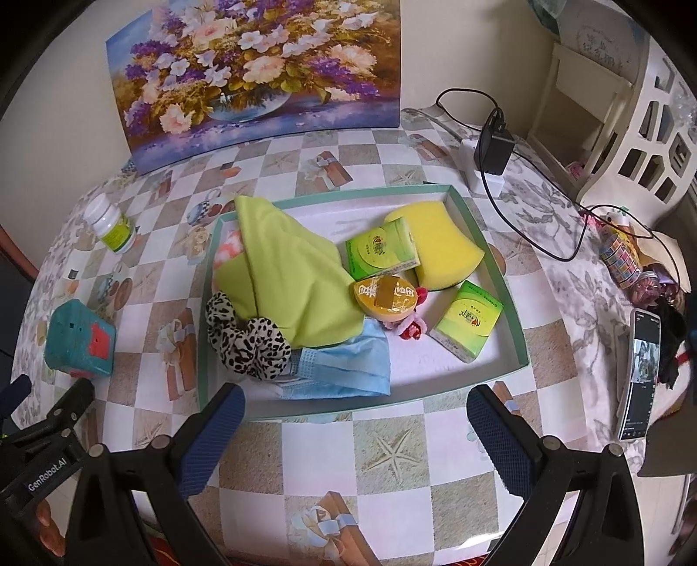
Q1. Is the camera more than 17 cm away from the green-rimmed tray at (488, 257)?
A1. yep

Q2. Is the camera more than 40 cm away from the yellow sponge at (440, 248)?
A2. nope

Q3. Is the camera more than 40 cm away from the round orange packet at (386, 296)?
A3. nope

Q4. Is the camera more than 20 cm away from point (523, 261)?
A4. yep

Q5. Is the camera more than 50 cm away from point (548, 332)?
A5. nope

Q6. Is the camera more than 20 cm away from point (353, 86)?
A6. yep

